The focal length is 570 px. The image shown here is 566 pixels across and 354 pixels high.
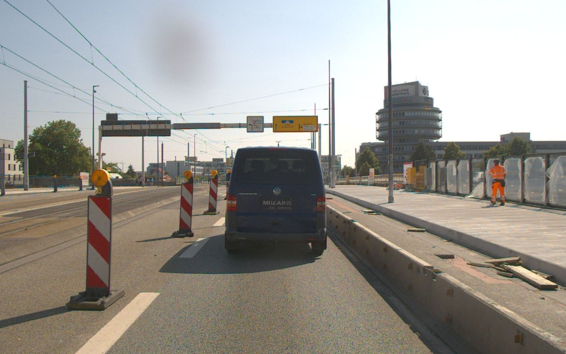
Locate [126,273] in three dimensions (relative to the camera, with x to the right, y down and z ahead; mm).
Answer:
(-2309, 1353, 8499)

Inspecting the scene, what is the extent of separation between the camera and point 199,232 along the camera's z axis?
14.4 metres

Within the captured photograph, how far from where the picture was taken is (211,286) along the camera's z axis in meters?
7.59

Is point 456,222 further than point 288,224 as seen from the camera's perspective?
Yes

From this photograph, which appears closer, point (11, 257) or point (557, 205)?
point (11, 257)

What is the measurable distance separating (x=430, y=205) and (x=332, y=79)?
32.2 metres

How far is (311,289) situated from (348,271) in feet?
5.40

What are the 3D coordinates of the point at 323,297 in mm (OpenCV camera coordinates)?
(495, 1422, 7109)

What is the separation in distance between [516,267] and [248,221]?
4531mm

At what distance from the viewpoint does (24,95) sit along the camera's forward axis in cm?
5323

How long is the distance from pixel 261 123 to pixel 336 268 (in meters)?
65.5

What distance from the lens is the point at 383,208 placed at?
23.2 metres

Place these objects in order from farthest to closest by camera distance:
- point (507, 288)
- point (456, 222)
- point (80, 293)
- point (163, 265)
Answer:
point (456, 222)
point (163, 265)
point (507, 288)
point (80, 293)

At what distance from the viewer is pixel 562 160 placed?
19220 millimetres

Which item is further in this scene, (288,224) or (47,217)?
(47,217)

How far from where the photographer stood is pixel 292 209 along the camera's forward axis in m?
9.76

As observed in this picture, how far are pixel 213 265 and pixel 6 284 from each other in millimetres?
3052

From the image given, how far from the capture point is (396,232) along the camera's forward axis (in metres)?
14.6

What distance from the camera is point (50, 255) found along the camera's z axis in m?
10.1

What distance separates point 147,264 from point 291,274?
2.47 metres

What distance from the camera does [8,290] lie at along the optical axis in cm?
731

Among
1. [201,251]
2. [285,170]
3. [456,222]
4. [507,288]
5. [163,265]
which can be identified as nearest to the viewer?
[507,288]

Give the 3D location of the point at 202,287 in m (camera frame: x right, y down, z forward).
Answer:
(-1.06, 1.38, 7.60)
